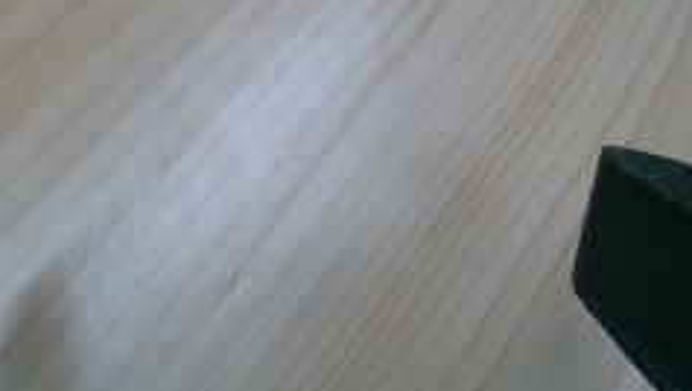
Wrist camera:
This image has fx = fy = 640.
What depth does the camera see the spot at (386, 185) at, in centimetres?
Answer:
13.2
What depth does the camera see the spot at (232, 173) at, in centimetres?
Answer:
12.6
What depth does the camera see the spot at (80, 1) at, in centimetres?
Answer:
13.3
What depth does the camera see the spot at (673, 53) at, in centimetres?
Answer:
16.0
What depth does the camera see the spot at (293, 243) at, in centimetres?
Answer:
12.3
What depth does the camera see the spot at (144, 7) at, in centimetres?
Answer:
13.6
